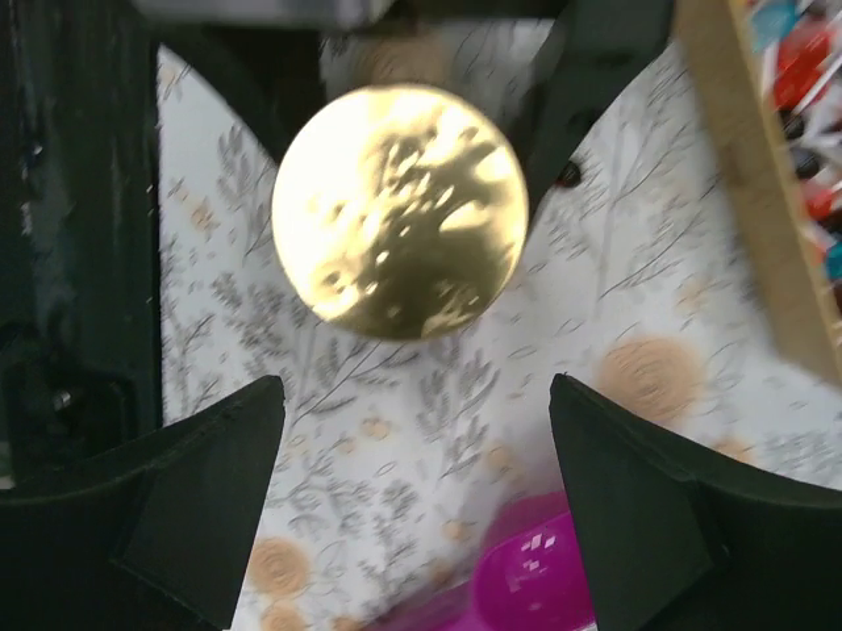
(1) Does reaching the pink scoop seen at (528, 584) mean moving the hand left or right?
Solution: right
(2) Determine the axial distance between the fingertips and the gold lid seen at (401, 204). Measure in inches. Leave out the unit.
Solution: 2.0
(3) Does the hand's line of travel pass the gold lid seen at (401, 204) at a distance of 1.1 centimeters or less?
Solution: no
